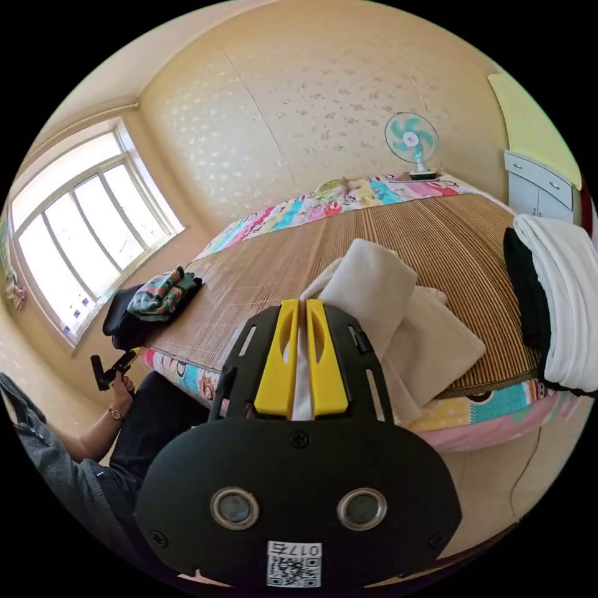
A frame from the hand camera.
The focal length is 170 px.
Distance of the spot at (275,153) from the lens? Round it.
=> ~5 ft.
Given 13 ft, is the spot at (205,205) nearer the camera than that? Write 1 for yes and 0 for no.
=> 1
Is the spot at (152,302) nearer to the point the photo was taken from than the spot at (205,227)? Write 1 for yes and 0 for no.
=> 1
